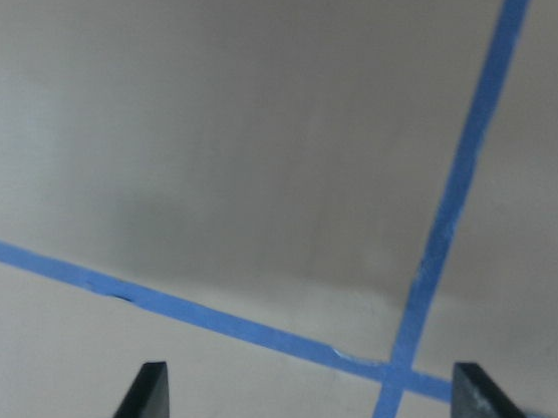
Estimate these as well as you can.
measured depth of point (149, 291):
21.2 cm
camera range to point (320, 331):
20.8 cm
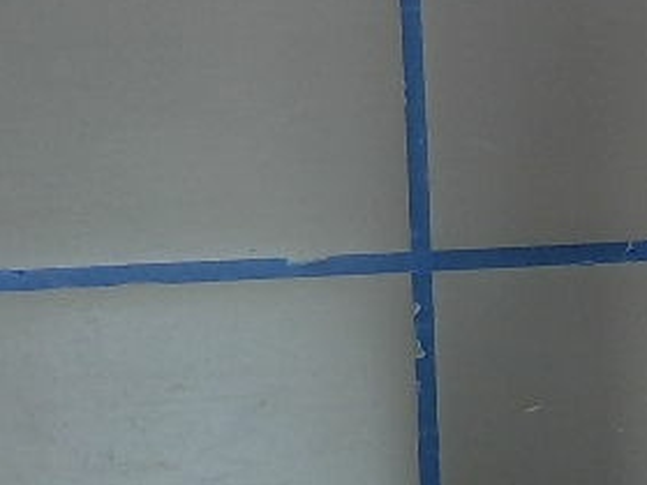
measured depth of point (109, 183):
51.8 cm
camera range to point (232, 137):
51.5 cm
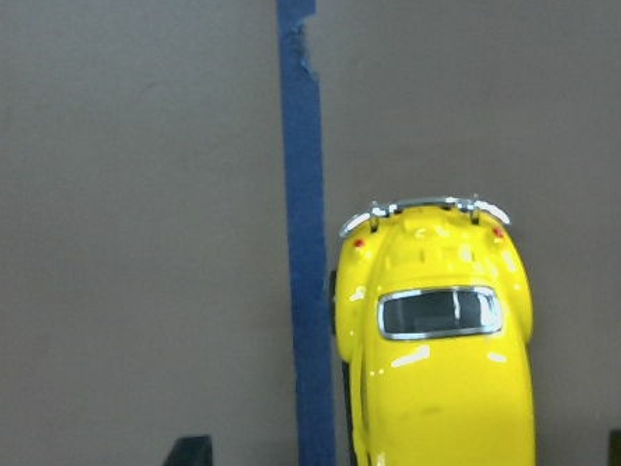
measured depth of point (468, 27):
16.2 cm
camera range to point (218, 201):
17.3 cm
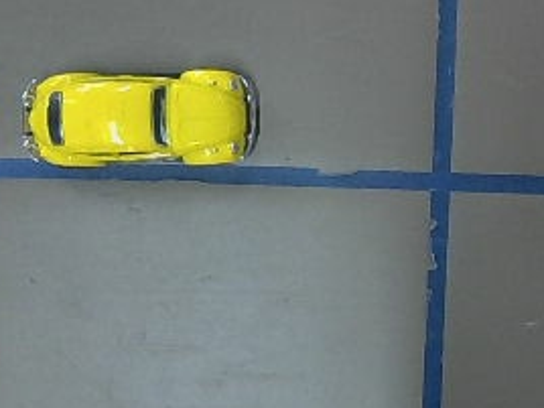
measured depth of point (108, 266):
51.0 cm
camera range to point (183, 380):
50.9 cm
